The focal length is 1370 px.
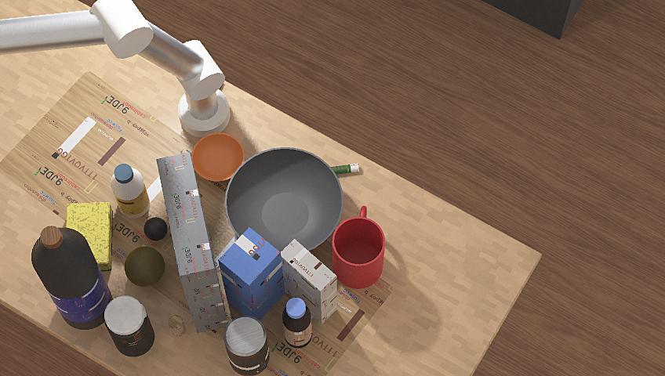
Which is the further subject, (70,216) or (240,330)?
(70,216)

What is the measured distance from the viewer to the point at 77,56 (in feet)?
8.062

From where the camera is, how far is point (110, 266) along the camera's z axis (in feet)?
7.506

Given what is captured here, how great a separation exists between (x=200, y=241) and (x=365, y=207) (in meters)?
0.336

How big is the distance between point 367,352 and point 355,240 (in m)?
0.191

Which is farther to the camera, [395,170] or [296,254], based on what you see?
[395,170]

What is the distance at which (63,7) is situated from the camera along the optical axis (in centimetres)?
249.8

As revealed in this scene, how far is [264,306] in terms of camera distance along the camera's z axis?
2.226 meters

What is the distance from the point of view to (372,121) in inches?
132.13

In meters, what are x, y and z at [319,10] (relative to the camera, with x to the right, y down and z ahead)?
(-0.033, -0.450, 3.481)

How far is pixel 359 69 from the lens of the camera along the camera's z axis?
11.199ft

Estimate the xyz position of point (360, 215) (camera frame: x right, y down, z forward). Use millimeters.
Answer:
(45, 44, 2231)

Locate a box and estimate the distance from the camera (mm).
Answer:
[191,242], 2019 mm

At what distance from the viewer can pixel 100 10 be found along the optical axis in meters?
1.987

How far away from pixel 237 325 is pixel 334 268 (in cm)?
21.8

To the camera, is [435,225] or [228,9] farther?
[228,9]

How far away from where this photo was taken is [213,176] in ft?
7.723

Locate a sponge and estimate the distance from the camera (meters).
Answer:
(94,229), 2.284 meters

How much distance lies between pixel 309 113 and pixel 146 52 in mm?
1317
